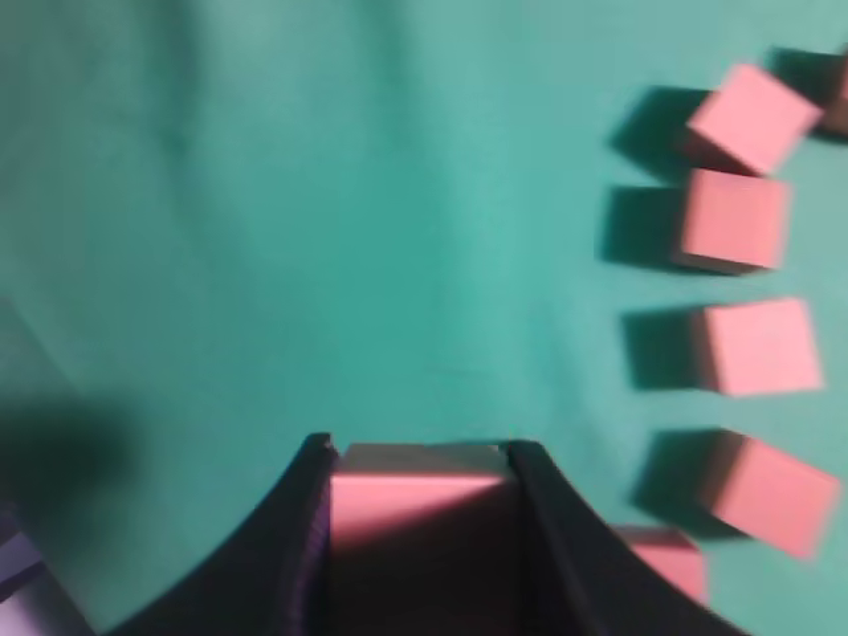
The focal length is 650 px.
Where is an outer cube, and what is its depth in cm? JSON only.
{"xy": [749, 125], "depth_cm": 22.1}
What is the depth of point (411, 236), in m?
0.261
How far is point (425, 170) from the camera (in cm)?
26.3
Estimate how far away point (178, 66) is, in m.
0.284
